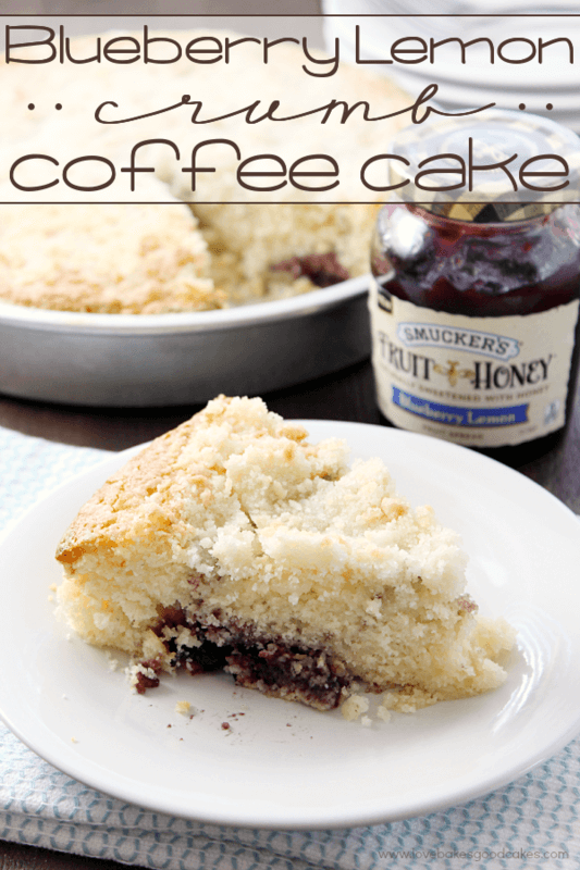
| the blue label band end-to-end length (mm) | 47 |
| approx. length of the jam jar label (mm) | 67 |
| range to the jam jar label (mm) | 466 |
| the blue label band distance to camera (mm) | 477 |
